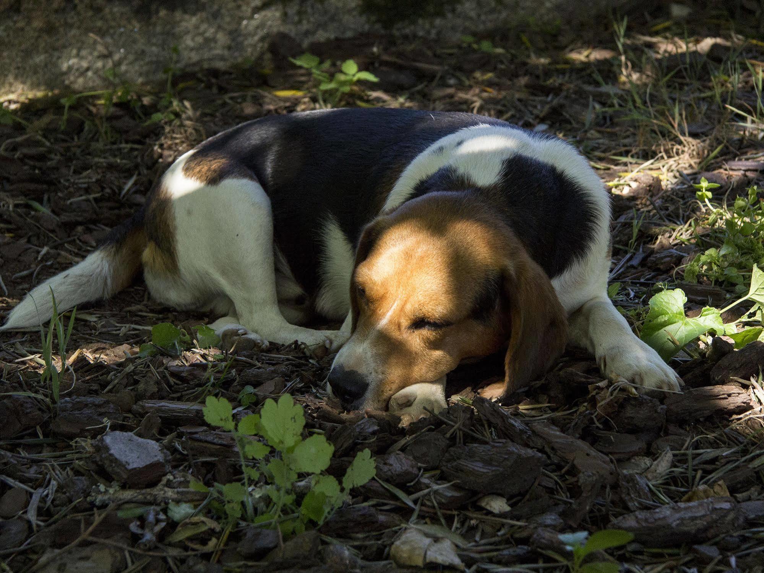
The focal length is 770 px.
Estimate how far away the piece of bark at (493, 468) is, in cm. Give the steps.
Endpoints: (443, 458), (540, 473)
Physical size ≈ 30.8 cm
Size in the image = √((540 - 443)² + (473 - 458)²) = 98 px
Distance from the camera = focal length · physical size / size in the image = 770 · 30.8 / 98 = 242.0 cm
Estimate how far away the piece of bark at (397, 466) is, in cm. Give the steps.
Endpoints: (375, 468), (418, 468)
Physical size ≈ 13.8 cm
Size in the image = 418 - 375 = 43 px
Distance from the camera = focal length · physical size / size in the image = 770 · 13.8 / 43 = 247.1 cm
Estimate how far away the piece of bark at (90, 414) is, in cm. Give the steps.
Endpoints: (53, 420), (121, 420)
Physical size ≈ 24.5 cm
Size in the image = 121 - 53 = 68 px
Distance from the camera = focal length · physical size / size in the image = 770 · 24.5 / 68 = 277.4 cm
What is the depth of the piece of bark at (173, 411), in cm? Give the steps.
Endpoints: (131, 408), (203, 415)
Physical size ≈ 26.3 cm
Size in the image = √((203 - 131)² + (415 - 408)²) = 72 px
Distance from the camera = focal length · physical size / size in the image = 770 · 26.3 / 72 = 281.3 cm
